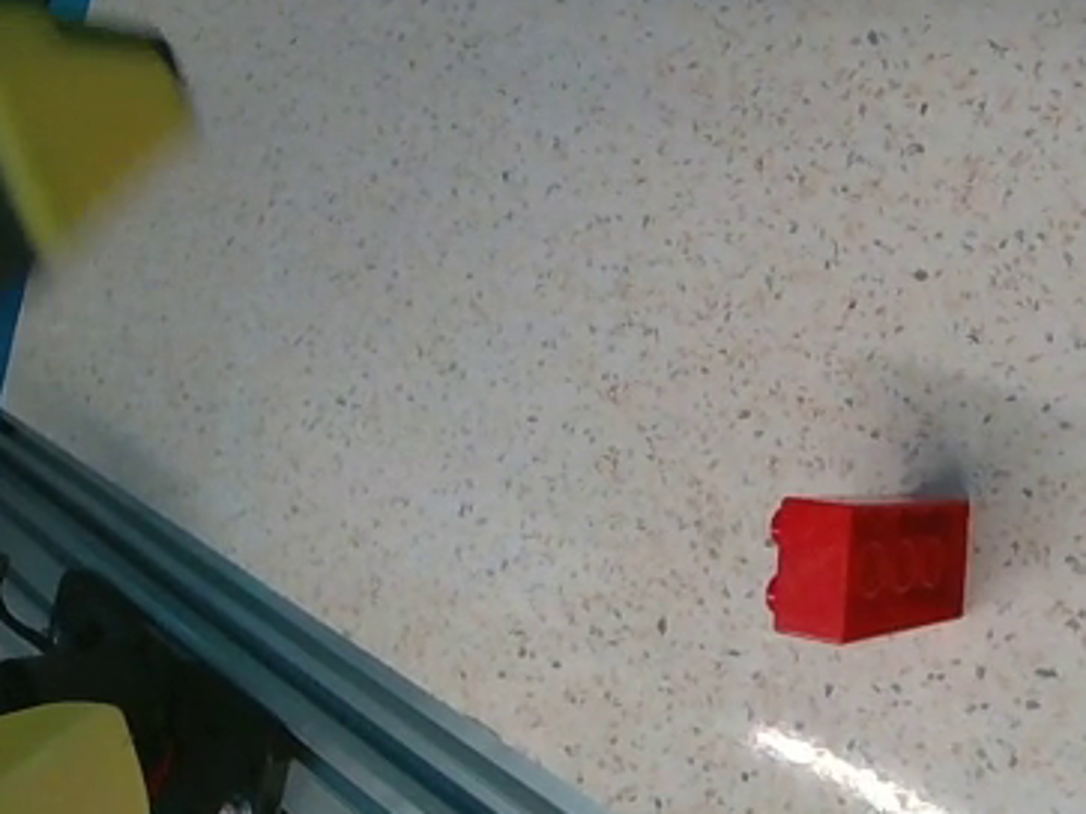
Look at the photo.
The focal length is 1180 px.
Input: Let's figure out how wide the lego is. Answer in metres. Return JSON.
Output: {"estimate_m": 0.033}
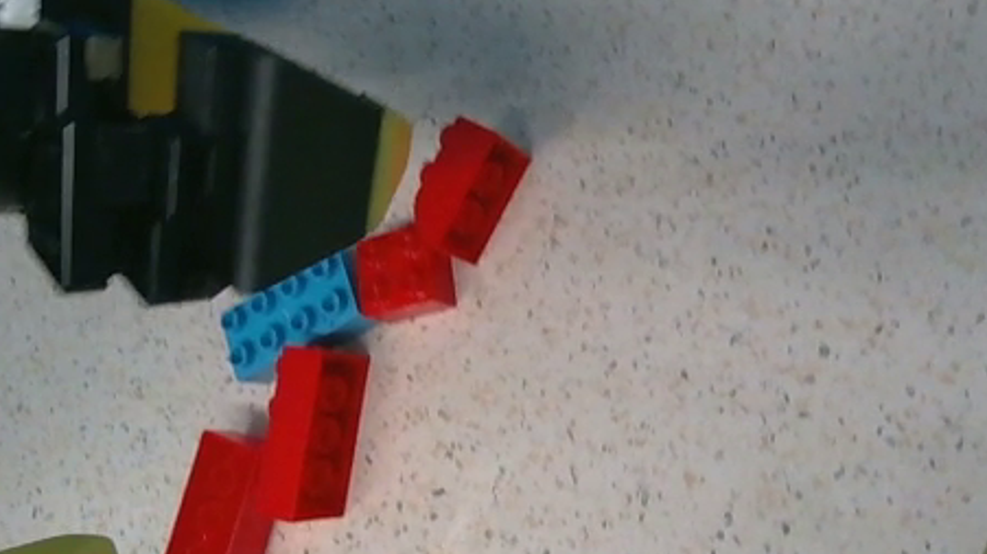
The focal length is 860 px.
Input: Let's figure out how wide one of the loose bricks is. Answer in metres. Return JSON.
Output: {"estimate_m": 0.035}
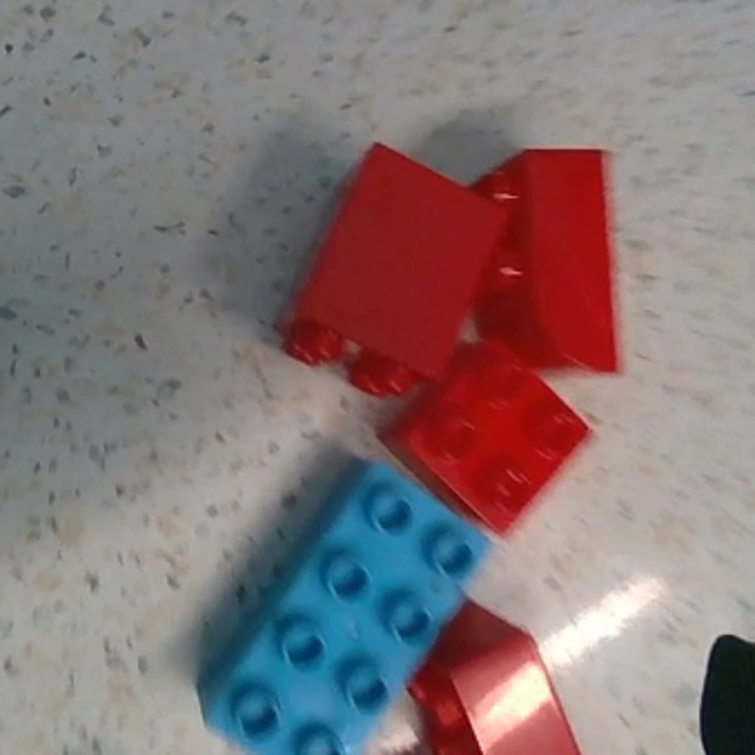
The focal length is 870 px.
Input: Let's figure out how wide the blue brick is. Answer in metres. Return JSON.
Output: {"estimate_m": 0.035}
